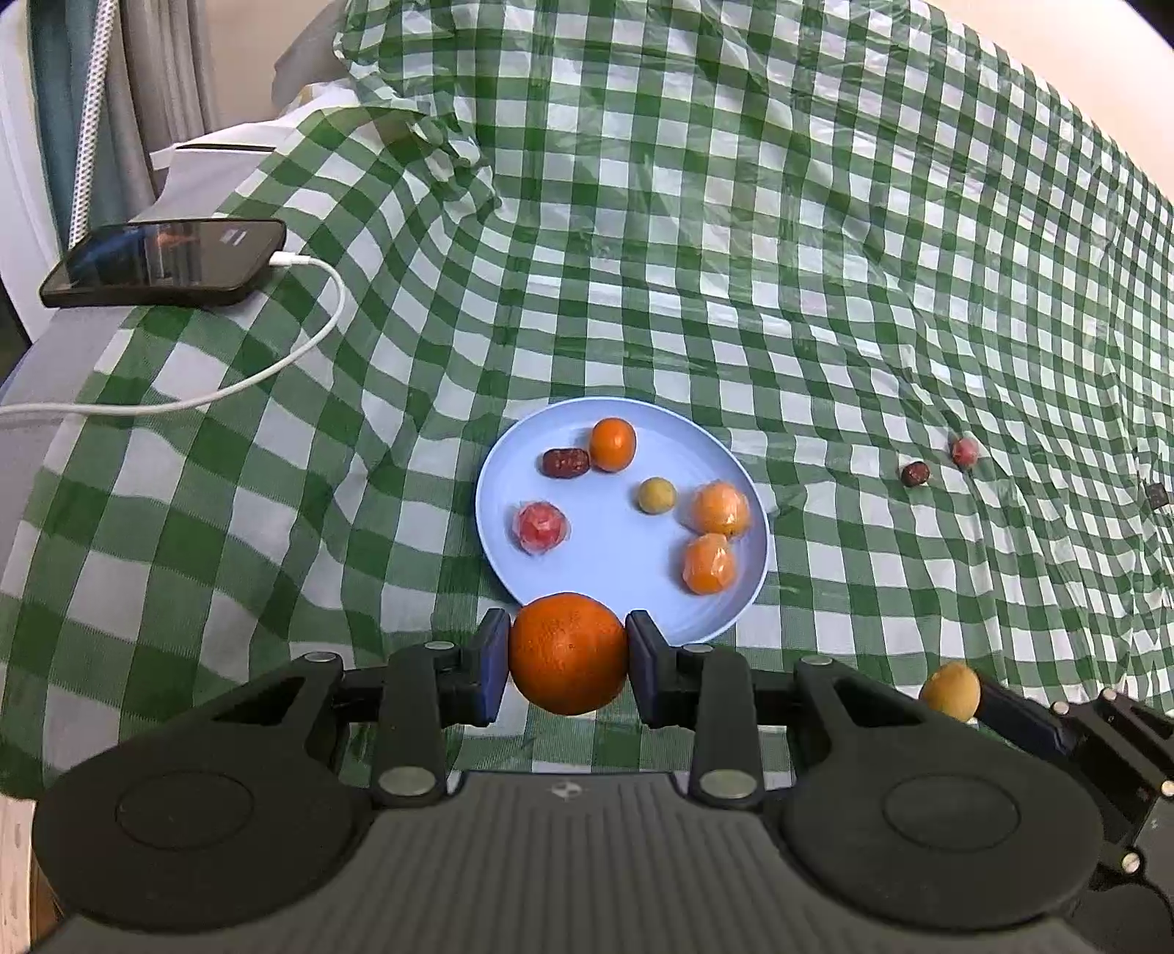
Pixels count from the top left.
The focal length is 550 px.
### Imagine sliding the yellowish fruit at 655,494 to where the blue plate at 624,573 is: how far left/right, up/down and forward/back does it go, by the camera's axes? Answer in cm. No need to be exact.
Left 2 centimetres / down 5 centimetres / back 2 centimetres.

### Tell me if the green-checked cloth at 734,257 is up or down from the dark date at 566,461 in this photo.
Up.

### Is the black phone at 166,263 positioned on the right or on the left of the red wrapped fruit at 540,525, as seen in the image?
Left.

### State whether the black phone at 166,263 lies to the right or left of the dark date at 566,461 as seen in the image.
Left.

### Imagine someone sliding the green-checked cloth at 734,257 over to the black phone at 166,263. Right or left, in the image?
Left.

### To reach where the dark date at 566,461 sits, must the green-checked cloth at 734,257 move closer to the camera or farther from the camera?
Closer.

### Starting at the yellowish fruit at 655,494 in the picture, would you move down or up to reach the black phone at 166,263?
Up.

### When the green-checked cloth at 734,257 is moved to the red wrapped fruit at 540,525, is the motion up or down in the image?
Down.

